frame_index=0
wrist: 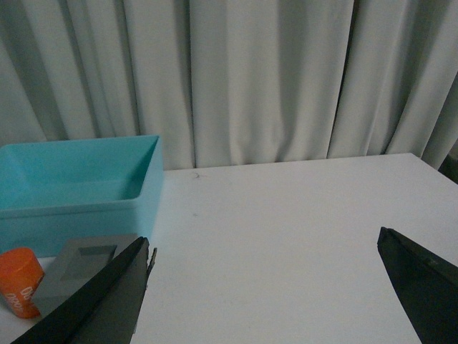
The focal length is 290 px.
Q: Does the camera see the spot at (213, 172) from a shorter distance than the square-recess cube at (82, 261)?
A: No
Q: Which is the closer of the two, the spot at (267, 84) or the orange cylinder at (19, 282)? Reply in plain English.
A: Of the spot at (267, 84) and the orange cylinder at (19, 282), the lower depth value goes to the orange cylinder at (19, 282).
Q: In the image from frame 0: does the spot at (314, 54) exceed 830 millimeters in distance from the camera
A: No
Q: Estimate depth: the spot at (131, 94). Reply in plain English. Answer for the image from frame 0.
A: The camera sees the spot at (131, 94) at a depth of 578 millimeters.
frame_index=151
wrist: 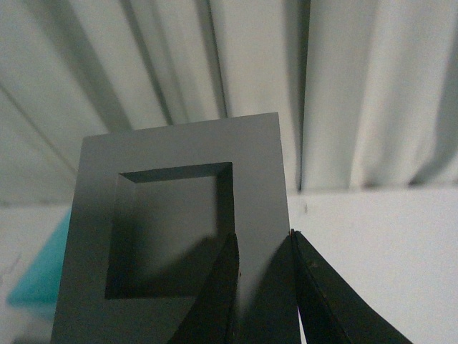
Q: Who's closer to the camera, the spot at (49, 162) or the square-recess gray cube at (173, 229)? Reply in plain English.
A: Between the spot at (49, 162) and the square-recess gray cube at (173, 229), the one more in the foreground is the square-recess gray cube at (173, 229).
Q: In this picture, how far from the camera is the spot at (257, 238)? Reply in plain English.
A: The range from the camera to the spot at (257, 238) is 95 millimeters.
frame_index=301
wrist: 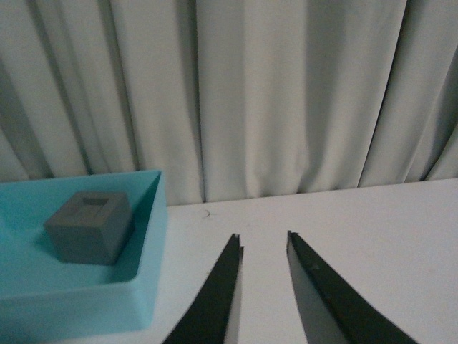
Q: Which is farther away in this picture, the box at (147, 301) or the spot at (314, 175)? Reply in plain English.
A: Of the box at (147, 301) and the spot at (314, 175), the one farther from the camera is the spot at (314, 175).
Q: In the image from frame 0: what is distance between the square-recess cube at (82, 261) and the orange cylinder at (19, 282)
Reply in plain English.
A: The distance separating the square-recess cube at (82, 261) and the orange cylinder at (19, 282) is roughly 70 millimeters.
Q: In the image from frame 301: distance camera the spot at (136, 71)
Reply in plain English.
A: The depth of the spot at (136, 71) is 423 millimeters.
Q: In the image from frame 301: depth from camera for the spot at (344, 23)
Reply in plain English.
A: The spot at (344, 23) is at a depth of 412 millimeters.
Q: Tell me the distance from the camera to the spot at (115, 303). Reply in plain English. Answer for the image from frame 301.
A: The distance between the camera and the spot at (115, 303) comes out to 320 millimeters.
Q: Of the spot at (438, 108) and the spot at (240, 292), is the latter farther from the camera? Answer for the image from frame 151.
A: No
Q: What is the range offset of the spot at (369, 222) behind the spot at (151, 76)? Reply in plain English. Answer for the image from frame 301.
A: The front-to-back separation from the spot at (151, 76) back to the spot at (369, 222) is 92 millimeters.
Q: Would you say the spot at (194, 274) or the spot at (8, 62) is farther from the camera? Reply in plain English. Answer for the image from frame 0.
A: Looking at the spot at (194, 274) and the spot at (8, 62), the one further back is the spot at (8, 62).
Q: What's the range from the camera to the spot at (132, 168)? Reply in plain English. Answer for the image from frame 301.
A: Measured from the camera, the spot at (132, 168) is 525 millimeters away.
